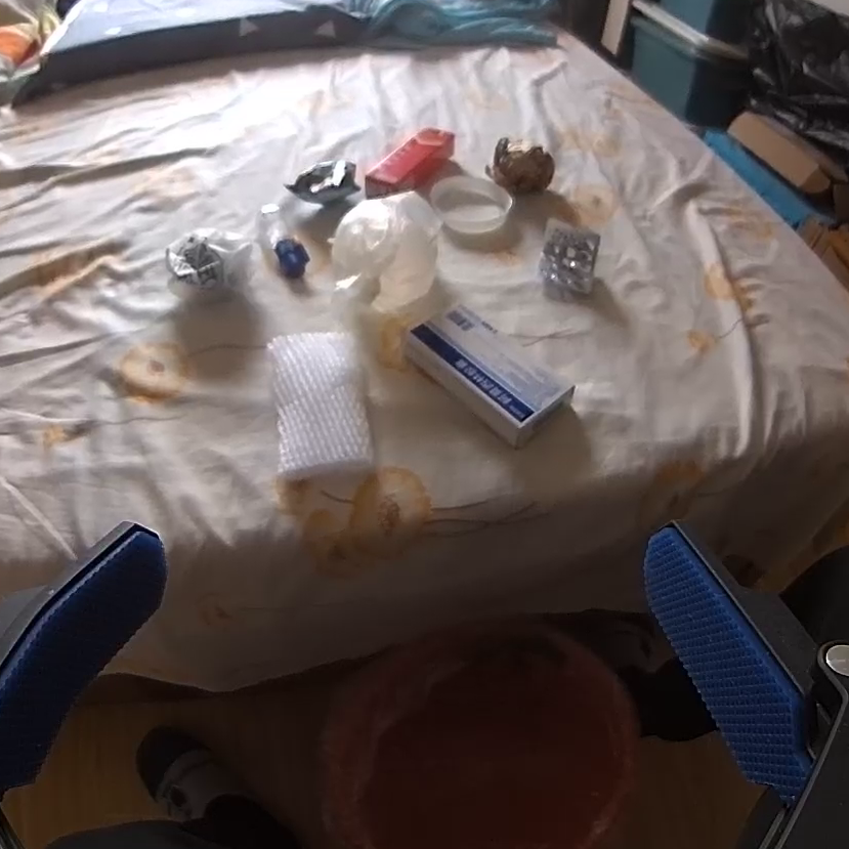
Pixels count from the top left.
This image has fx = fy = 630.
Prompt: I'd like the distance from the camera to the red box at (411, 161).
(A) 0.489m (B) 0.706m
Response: B

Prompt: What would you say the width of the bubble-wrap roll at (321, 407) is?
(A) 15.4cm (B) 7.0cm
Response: B

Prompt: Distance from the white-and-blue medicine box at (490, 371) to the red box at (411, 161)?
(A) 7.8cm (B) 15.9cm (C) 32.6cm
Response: C

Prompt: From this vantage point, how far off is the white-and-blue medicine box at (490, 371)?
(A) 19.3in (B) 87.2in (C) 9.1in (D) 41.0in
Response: A

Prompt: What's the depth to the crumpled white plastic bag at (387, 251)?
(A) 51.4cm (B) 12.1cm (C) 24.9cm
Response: A

